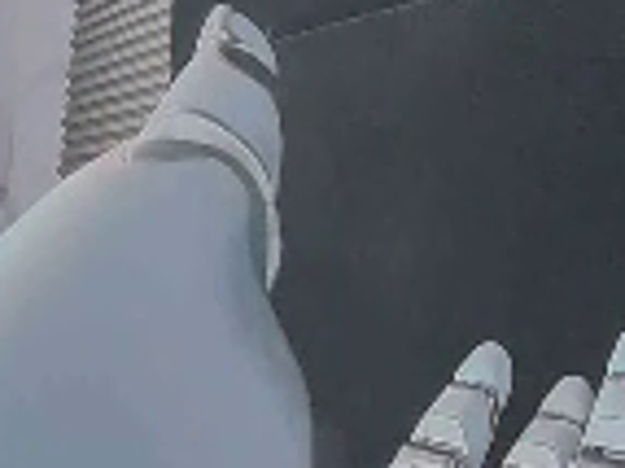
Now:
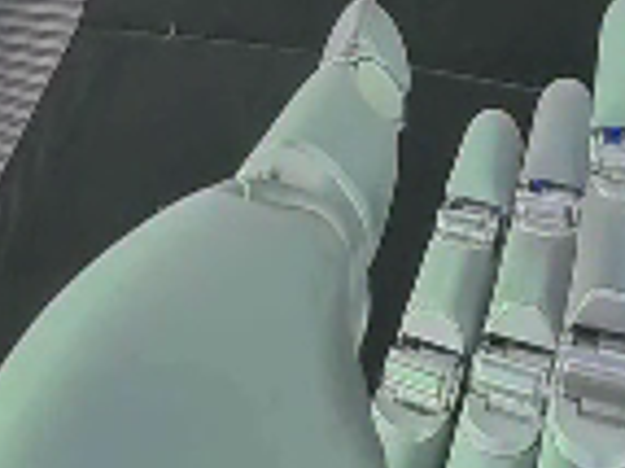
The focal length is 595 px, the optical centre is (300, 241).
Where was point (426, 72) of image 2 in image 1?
out of view
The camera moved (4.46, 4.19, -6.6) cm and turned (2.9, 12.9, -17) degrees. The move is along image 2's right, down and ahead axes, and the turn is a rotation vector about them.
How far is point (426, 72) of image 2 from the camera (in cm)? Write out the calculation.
In image 1: out of view, so can't triangulate
Depth ≈ 79.7 cm
